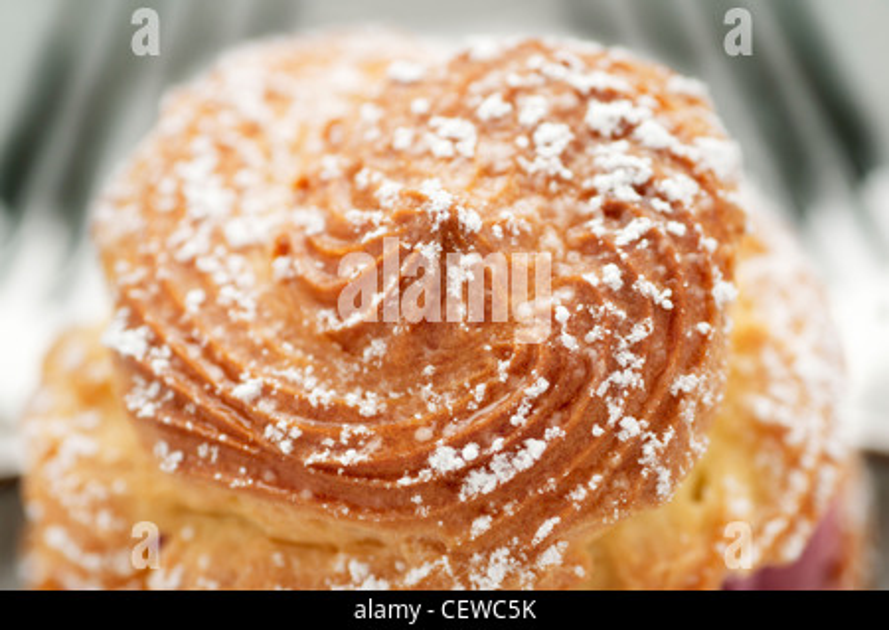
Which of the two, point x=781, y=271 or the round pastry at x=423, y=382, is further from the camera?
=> point x=781, y=271
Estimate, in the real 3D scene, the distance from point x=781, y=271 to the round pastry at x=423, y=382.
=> 4.1 cm
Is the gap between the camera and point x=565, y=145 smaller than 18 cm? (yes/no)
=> yes
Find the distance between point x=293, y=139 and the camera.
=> 13.5 cm
